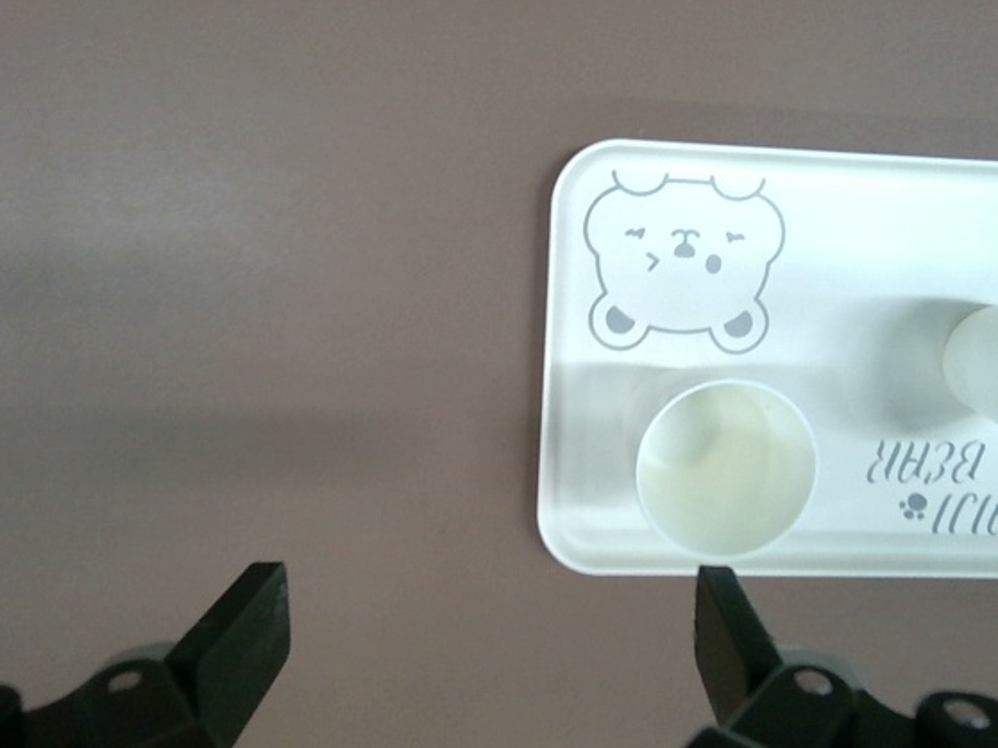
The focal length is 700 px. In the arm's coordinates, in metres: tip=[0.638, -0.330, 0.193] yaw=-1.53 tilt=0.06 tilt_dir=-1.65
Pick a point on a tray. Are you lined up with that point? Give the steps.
Tray: pixel (821, 271)
Spot straight below the gripper: (493, 424)
Error right in the picture ≈ 0.172 m
Error up in the picture ≈ 0.077 m
Picture right, in the arm's axes = (cos(yaw), sin(yaw)) = (cos(-1.53), sin(-1.53)) = (0.041, -0.999)
Picture up, in the arm's axes = (-sin(yaw), cos(yaw)) = (0.999, 0.041)
Move = error right * picture right + error up * picture up = 0.172 * (0.041, -0.999) + 0.077 * (0.999, 0.041) = (0.084, -0.169) m
Target = tip + move = (0.638, -0.330) + (0.084, -0.169) = (0.722, -0.499) m
Distance to move = sqrt(0.084^2 + (-0.169)^2) = 0.189 m
Lined up (within 0.02 m)? 0.189 >= 0.02, so no
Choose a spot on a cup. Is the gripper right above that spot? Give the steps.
Cup: pixel (721, 448)
Spot straight below the gripper: (493, 424)
Error right in the picture ≈ 0.119 m
Error up in the picture ≈ -0.016 m
Picture right, in the arm's axes = (cos(yaw), sin(yaw)) = (cos(-1.53), sin(-1.53)) = (0.041, -0.999)
Picture up, in the arm's axes = (-sin(yaw), cos(yaw)) = (0.999, 0.041)
Move = error right * picture right + error up * picture up = 0.119 * (0.041, -0.999) + (-0.016) * (0.999, 0.041) = (-0.011, -0.120) m
Target = tip + move = (0.638, -0.330) + (-0.011, -0.120) = (0.627, -0.450) m
Distance to move = sqrt((-0.011)^2 + (-0.120)^2) = 0.121 m
Lined up (within 0.02 m)? 0.121 >= 0.02, so no
